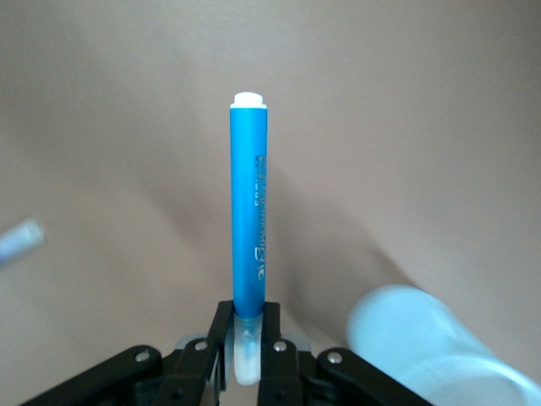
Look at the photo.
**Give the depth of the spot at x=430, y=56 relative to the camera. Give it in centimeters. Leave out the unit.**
22.8

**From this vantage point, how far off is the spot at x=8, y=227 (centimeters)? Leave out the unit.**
25.3

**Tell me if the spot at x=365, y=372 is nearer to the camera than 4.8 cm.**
No.

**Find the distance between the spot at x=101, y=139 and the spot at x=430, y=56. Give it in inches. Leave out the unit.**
9.6

